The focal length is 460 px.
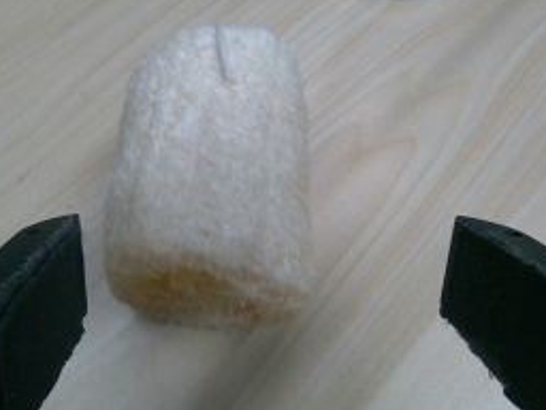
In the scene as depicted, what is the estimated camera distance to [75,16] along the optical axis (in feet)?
0.750

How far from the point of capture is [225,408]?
0.152m

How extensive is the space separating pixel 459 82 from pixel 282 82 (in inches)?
4.32

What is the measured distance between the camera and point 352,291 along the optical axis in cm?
17.1

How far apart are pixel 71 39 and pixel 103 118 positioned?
54mm

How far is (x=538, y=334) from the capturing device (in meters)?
0.077

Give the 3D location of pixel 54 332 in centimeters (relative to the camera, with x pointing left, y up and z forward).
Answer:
(3.8, -2.2, 7.7)

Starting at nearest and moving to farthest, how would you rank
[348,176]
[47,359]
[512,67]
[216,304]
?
1. [47,359]
2. [216,304]
3. [348,176]
4. [512,67]

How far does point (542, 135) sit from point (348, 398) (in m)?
0.136

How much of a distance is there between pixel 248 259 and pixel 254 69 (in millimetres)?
60

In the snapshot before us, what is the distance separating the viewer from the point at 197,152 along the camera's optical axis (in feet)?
0.411

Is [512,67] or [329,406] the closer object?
[329,406]

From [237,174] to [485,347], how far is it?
0.069 m

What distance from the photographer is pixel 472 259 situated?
0.090 meters

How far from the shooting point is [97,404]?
0.150 meters

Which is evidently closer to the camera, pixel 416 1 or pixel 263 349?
pixel 263 349

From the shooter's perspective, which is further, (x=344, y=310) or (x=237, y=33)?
(x=344, y=310)

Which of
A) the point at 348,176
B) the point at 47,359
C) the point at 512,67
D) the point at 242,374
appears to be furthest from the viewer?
the point at 512,67

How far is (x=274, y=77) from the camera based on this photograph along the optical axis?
14.2cm

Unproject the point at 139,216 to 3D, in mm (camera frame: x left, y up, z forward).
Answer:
(34, -3, 114)

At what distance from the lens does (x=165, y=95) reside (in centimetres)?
13.6

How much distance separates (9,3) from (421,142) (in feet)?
0.715

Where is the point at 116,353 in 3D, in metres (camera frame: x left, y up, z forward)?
(0.055, -0.052, 0.158)
